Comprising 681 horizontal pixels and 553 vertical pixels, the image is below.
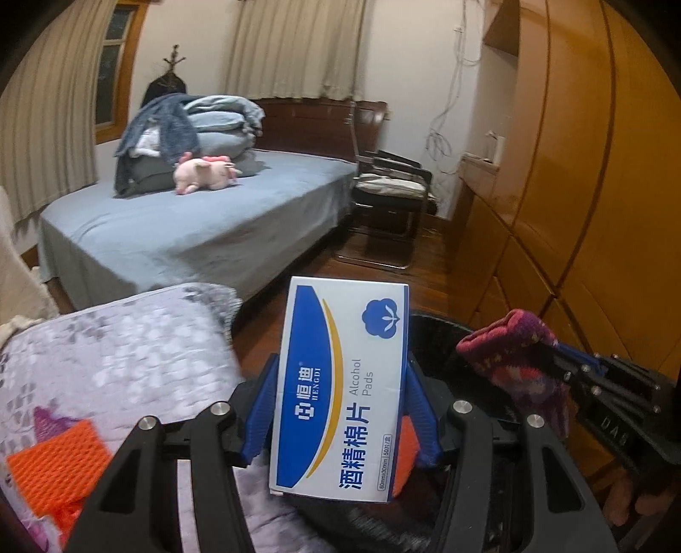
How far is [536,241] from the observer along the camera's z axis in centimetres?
51.6

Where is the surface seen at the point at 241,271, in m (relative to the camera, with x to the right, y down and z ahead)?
(-0.338, -0.062, 0.840)

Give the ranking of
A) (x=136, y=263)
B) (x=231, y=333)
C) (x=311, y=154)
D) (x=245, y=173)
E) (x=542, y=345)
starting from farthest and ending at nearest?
(x=311, y=154), (x=245, y=173), (x=231, y=333), (x=136, y=263), (x=542, y=345)

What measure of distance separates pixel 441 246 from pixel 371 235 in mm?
595

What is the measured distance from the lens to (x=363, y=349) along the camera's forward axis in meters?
0.109

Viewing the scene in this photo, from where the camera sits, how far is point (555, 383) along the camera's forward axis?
0.133m

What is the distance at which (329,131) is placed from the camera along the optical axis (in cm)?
201.3

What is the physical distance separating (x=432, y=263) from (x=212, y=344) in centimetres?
164.3

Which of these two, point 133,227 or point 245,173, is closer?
point 133,227

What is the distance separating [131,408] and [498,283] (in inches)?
36.06

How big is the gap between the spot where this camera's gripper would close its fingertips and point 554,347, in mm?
150

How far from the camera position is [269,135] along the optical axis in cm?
215.6

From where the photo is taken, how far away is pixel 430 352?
0.384m

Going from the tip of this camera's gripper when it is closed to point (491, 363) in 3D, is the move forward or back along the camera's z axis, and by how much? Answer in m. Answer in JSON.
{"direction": "forward", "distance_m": 0.047}

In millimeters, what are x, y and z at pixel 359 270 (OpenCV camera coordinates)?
(105, -110, 1500)

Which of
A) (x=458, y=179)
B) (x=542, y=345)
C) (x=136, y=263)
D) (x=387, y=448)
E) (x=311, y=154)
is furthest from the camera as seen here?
(x=311, y=154)

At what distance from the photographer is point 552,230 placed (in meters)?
0.437

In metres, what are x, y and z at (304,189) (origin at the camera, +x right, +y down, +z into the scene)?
(-0.177, -0.493, 1.203)

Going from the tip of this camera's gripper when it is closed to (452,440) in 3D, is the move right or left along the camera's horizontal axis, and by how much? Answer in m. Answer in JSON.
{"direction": "right", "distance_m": 0.034}

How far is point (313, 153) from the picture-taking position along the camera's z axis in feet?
7.033

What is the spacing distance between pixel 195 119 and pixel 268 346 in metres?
1.203

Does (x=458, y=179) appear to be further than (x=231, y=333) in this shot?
Yes

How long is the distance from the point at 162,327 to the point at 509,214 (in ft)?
3.202

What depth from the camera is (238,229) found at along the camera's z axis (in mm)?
781

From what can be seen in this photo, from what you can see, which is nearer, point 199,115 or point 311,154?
point 199,115

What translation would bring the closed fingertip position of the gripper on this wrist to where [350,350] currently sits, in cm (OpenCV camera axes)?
(0.4, -0.9, -2.2)

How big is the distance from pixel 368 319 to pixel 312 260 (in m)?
1.422
